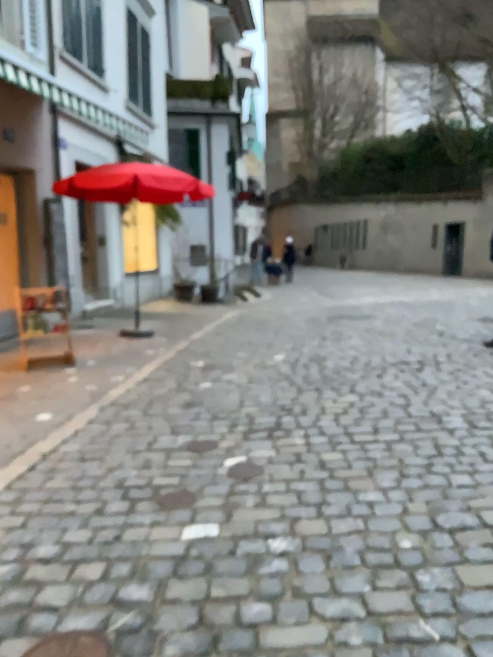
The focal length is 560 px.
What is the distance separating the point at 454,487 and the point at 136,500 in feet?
5.08

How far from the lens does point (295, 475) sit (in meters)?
2.95

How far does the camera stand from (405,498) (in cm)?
261

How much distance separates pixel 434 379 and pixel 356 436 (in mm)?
1438

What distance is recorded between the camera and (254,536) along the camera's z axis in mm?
2352

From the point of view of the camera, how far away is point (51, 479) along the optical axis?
9.83ft

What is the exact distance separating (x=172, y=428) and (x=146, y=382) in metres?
1.17

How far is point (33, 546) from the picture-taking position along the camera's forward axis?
2.35 m

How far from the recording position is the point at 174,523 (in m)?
2.49

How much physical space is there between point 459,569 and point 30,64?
4.78m

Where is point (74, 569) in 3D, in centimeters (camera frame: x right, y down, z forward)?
(-67, 97, 217)

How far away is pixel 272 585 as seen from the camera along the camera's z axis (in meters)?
2.01

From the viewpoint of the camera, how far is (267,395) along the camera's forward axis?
4.41 m

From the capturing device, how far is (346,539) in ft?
7.49

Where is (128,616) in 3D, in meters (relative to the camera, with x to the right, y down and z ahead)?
(-0.40, 1.00, 1.89)

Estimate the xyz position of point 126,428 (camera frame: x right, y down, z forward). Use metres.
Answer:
(-0.81, 0.72, 3.75)

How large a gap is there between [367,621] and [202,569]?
0.65 meters
